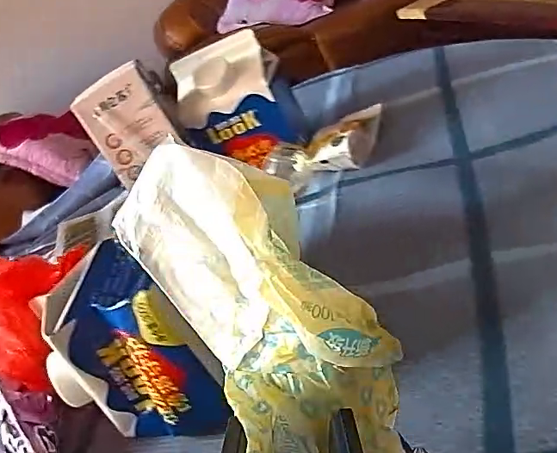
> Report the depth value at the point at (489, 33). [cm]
The point at (489, 33) sits about 114.8 cm away.
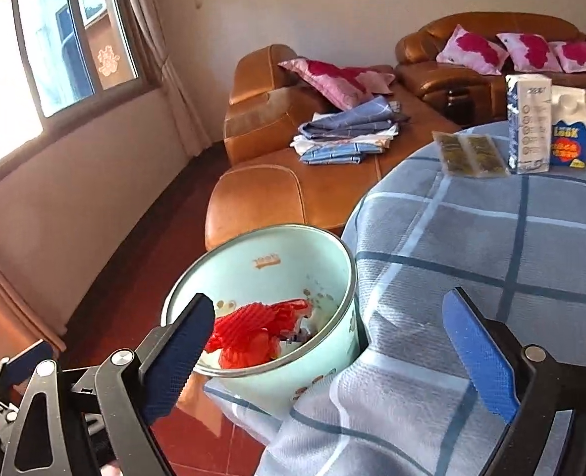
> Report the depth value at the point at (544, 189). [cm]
The point at (544, 189) sits about 28.0 cm away.
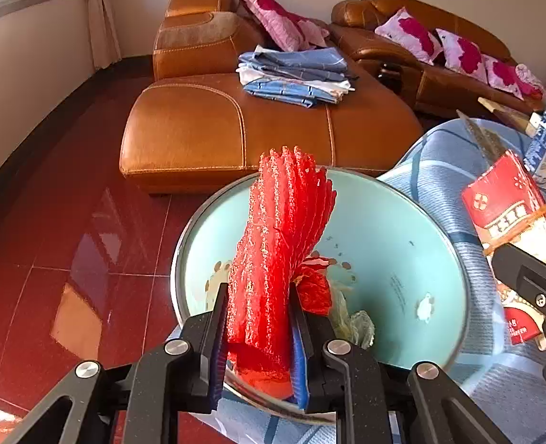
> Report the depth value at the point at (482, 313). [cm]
The point at (482, 313) sits about 17.4 cm away.
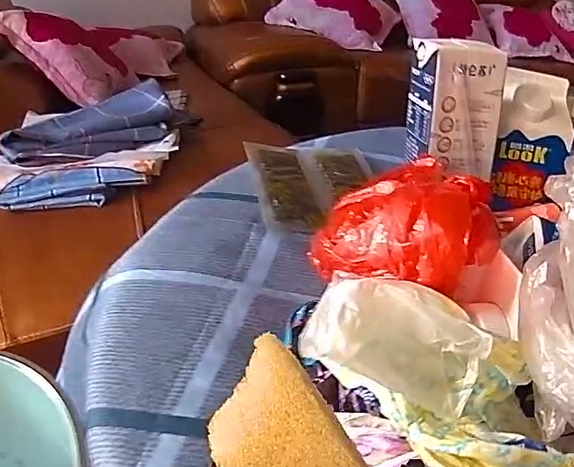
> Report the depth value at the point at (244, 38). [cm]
The point at (244, 38) sits about 196.1 cm away.
